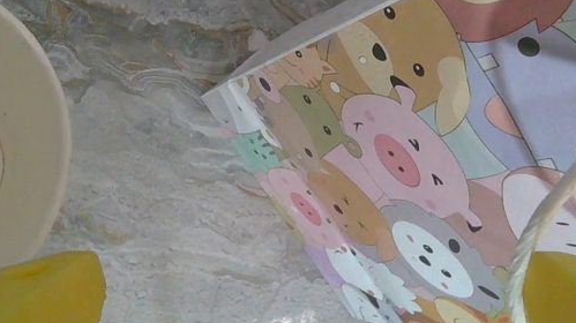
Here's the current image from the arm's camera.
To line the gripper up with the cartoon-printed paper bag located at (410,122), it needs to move 3.7 cm right.
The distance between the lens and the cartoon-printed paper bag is 17.2 cm.
